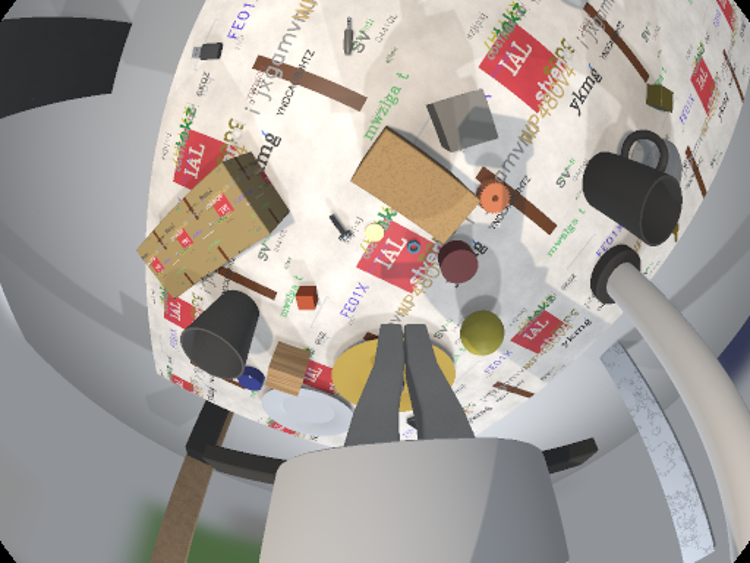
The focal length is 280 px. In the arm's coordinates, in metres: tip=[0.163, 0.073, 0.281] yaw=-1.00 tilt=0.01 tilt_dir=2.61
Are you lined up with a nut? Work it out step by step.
Nut: at (416, 248)
Spot straight below the gripper: (394, 205)
Gap right in the image ≈ 0.026 m
Gap up in the image ≈ -0.046 m
Image right, in the arm's axes = (cos(yaw), sin(yaw)) = (cos(-1.00), sin(-1.00)) = (0.540, -0.841)
Image up, in the arm's axes = (-sin(yaw), cos(yaw)) = (0.841, 0.540)
Move = gap right × image right + gap up × image up = 0.026 × (0.540, -0.841) + (-0.046) × (0.841, 0.540) = (-0.025, -0.047) m
Goal = tip + move = (0.163, 0.073) + (-0.025, -0.047) = (0.138, 0.026) m
Distance to move = √((-0.025)² + (-0.047)²) = 0.053 m
Lined up (within 0.02 m)? 0.053 ≥ 0.02, so no
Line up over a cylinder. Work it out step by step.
Cylinder: at (457, 261)
Spot straight below the gripper: (394, 205)
Gap right in the image ≈ 0.067 m
Gap up in the image ≈ -0.050 m
Image right, in the arm's axes = (cos(yaw), sin(yaw)) = (cos(-1.00), sin(-1.00)) = (0.540, -0.841)
Image up, in the arm's axes = (-sin(yaw), cos(yaw)) = (0.841, 0.540)
Move = gap right × image right + gap up × image up = 0.067 × (0.540, -0.841) + (-0.050) × (0.841, 0.540) = (-0.006, -0.083) m
Goal = tip + move = (0.163, 0.073) + (-0.006, -0.083) = (0.157, -0.010) m
Distance to move = √((-0.006)² + (-0.083)²) = 0.083 m
Lined up to begin with (within 0.02 m)? 0.083 ≥ 0.02, so no
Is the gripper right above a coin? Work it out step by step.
Coin: at (374, 232)
Spot straight below the gripper: (394, 205)
Gap right in the image ≈ -0.020 m
Gap up in the image ≈ -0.030 m
Image right, in the arm's axes = (cos(yaw), sin(yaw)) = (cos(-1.00), sin(-1.00)) = (0.540, -0.841)
Image up, in the arm's axes = (-sin(yaw), cos(yaw)) = (0.841, 0.540)
Move = gap right × image right + gap up × image up = -0.020 × (0.540, -0.841) + (-0.030) × (0.841, 0.540) = (-0.036, 0.001) m
Goal = tip + move = (0.163, 0.073) + (-0.036, 0.001) = (0.127, 0.074) m
Distance to move = √((-0.036)² + 0.001²) = 0.036 m
Lined up (within 0.02 m)? 0.036 ≥ 0.02, so no
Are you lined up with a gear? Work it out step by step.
Gear: at (497, 201)
Spot straight below the gripper: (394, 205)
Gap right in the image ≈ 0.102 m
Gap up in the image ≈ 0.016 m
Image right, in the arm's axes = (cos(yaw), sin(yaw)) = (cos(-1.00), sin(-1.00)) = (0.540, -0.841)
Image up, in the arm's axes = (-sin(yaw), cos(yaw)) = (0.841, 0.540)
Move = gap right × image right + gap up × image up = 0.102 × (0.540, -0.841) + 0.016 × (0.841, 0.540) = (0.069, -0.077) m
Goal = tip + move = (0.163, 0.073) + (0.069, -0.077) = (0.232, -0.004) m
Distance to move = √(0.069² + (-0.077)²) = 0.103 m
Lined up (within 0.02 m)? 0.103 ≥ 0.02, so no
